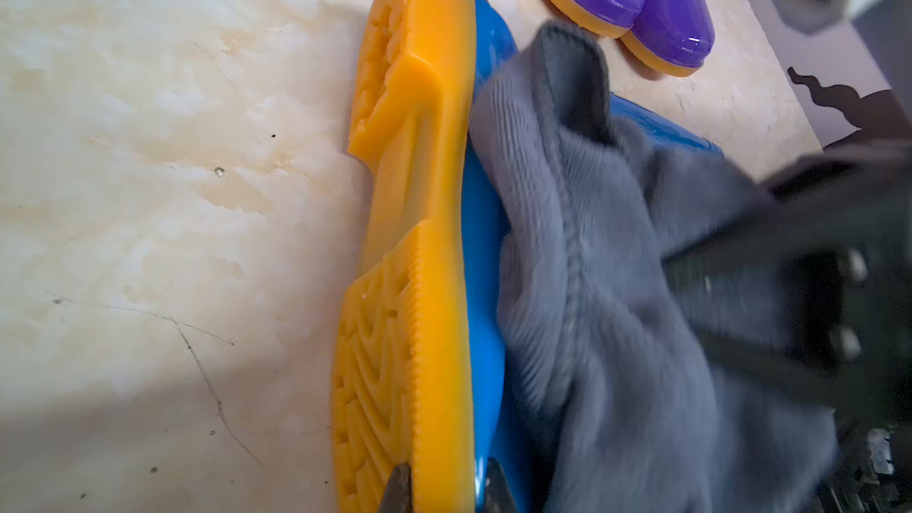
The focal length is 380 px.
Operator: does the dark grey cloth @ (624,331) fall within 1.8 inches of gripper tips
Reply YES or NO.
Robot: NO.
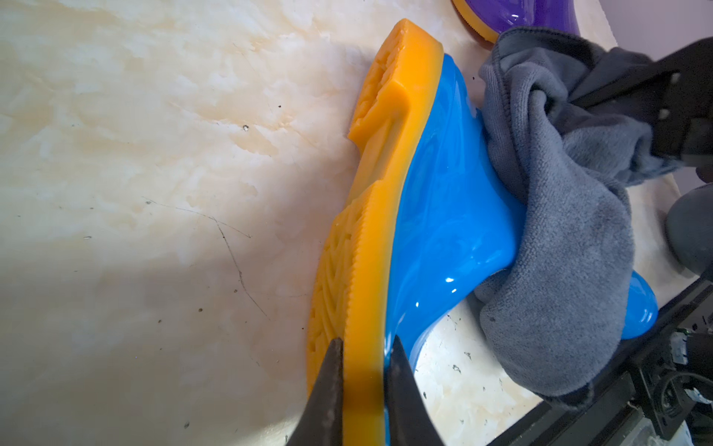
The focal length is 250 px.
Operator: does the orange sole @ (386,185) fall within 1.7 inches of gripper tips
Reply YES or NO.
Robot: NO.
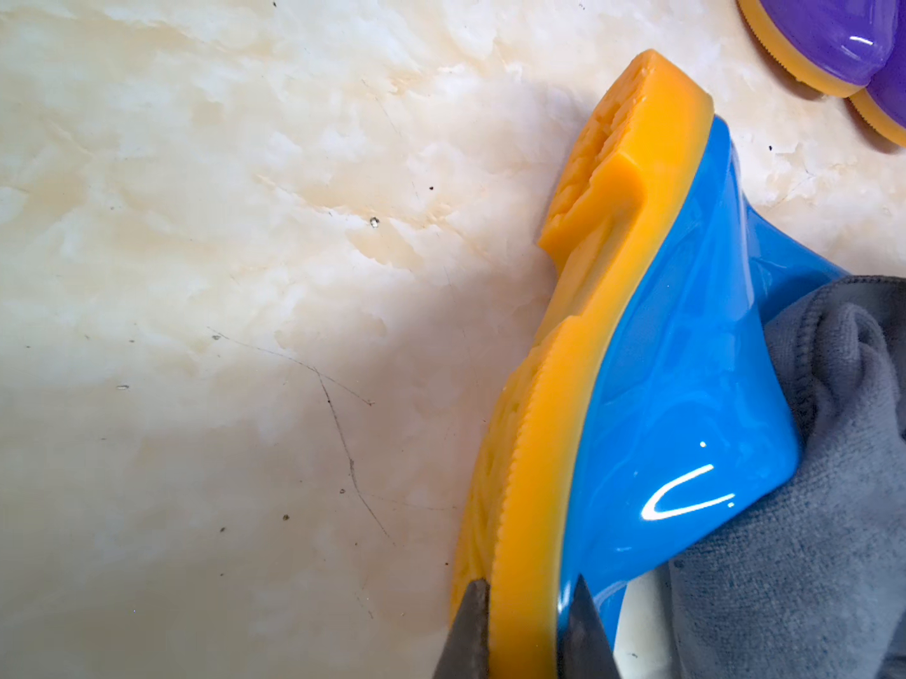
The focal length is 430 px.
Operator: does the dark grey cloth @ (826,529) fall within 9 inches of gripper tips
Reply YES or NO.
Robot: YES.
